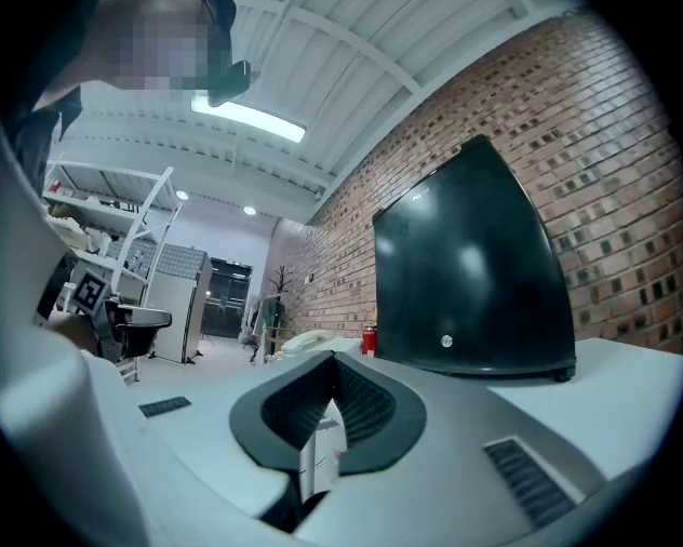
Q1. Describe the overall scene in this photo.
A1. A wide fisheye view shows an indoor room with a white ceiling, a bright light fixture and a brick wall on the right. A glossy black mini fridge sits on a white surface, with the gripper's jaws in the foreground. Metal shelving stands on the left, a person leans in at the upper left, and there is a dark door in the background.

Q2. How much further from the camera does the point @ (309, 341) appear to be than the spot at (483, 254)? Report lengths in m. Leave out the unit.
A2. 0.23

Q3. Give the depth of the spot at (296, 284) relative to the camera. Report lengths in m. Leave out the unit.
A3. 2.37

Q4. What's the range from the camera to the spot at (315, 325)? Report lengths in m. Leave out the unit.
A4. 1.59

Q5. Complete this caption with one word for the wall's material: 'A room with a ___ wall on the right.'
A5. Brick

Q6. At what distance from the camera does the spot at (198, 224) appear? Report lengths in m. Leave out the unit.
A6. 4.54

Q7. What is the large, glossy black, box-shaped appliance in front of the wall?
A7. A mini fridge

